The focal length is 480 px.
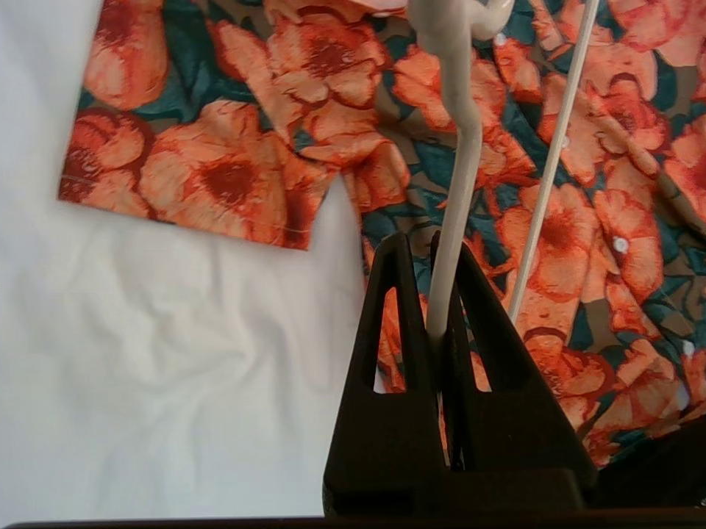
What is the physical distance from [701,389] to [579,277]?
0.164 metres

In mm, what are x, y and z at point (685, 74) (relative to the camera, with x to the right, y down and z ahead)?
(305, -175, 419)

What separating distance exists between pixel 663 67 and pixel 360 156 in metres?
0.302

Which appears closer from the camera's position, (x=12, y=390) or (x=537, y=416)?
(x=537, y=416)

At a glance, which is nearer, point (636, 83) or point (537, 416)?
point (537, 416)

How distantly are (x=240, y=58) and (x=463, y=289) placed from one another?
0.307 m

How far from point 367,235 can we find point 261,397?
14.1 centimetres

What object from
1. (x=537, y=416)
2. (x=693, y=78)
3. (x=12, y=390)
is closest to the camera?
(x=537, y=416)

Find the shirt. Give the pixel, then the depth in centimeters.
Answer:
(643,184), 41.4 centimeters

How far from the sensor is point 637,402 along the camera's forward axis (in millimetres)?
386

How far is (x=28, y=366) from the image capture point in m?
0.320

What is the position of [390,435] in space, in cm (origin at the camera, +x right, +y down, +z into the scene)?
(0.6, 2.8, 7.8)

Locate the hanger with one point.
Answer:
(455,184)

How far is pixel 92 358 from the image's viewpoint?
32.8 centimetres

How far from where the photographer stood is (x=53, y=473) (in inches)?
12.52

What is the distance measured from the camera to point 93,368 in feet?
1.075

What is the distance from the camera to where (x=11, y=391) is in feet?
1.037

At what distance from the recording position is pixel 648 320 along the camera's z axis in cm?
40.1

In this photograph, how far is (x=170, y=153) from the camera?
0.345 m
